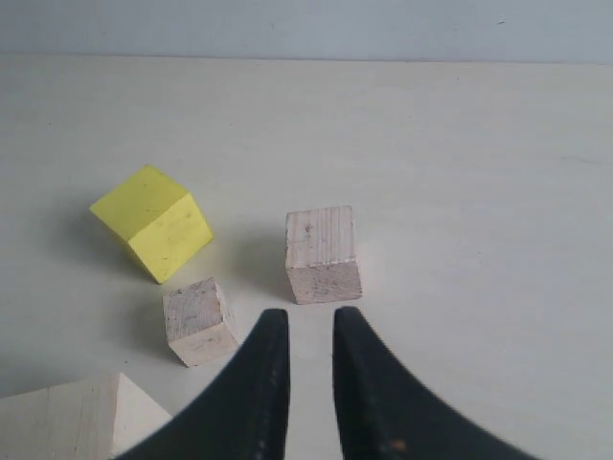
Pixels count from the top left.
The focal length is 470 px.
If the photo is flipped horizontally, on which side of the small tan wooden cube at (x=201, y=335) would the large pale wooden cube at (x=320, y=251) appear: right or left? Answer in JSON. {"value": "left"}
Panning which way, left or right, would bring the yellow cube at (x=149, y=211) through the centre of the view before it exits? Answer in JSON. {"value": "left"}
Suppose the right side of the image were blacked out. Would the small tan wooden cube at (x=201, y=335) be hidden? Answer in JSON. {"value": "no"}
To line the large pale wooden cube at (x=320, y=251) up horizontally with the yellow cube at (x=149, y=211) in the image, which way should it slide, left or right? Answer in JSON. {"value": "left"}
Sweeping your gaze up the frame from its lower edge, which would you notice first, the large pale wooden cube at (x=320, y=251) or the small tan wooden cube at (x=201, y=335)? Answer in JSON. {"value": "the small tan wooden cube"}
